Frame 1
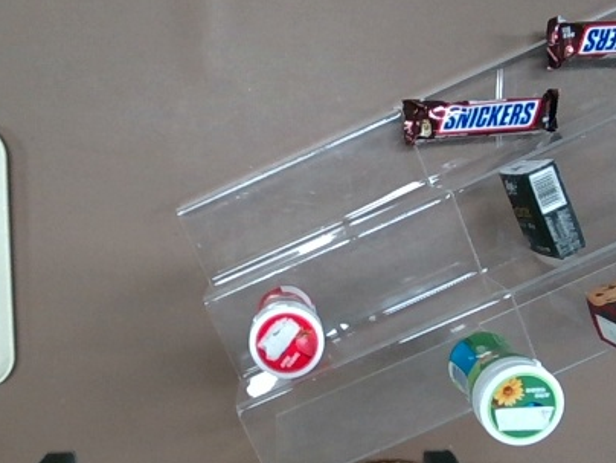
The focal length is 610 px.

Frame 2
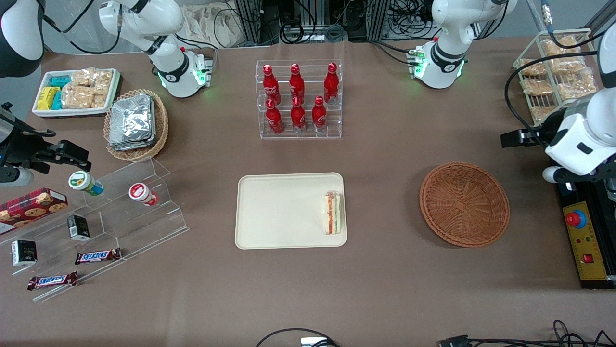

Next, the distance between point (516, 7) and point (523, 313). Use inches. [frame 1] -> 11.1 inches.
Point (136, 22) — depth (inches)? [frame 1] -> 22.0 inches.
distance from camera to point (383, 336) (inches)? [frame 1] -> 23.1 inches.
